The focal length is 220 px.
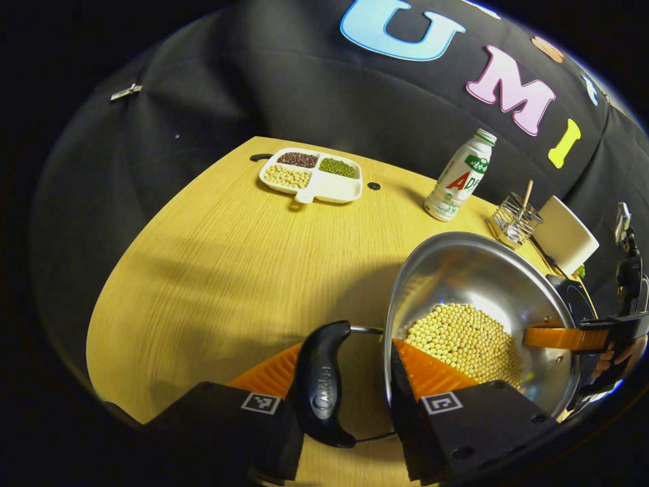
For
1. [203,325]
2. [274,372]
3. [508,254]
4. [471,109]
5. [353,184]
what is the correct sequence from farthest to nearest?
[471,109]
[353,184]
[508,254]
[203,325]
[274,372]

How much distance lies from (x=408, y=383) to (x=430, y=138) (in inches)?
25.22

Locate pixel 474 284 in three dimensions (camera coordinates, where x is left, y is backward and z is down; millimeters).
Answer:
(-176, -208, 56)

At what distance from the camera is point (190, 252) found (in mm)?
186

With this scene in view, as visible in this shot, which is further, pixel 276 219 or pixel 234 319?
pixel 276 219

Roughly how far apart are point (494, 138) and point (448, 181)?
0.406 feet

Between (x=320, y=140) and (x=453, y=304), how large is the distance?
512mm

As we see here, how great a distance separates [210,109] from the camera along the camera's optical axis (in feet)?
1.27

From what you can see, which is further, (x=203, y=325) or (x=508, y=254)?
(x=508, y=254)

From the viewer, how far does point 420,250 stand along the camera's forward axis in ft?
0.53

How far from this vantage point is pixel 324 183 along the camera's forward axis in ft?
1.00

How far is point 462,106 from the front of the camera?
0.40 m

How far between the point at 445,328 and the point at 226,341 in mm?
202

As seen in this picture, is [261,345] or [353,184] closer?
[261,345]

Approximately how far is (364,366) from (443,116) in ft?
2.18

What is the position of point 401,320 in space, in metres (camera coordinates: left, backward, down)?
(-0.066, -0.168, 0.077)

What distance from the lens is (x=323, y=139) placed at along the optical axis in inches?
19.83

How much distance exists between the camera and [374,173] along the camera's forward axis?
0.43 metres

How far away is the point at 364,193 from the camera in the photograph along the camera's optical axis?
0.35m

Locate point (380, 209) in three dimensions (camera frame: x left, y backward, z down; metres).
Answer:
(-0.086, -0.322, -0.060)

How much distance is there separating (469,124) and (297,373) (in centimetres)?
73.1

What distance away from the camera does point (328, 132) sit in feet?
1.61

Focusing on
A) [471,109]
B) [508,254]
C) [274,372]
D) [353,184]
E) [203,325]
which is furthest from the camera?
[471,109]
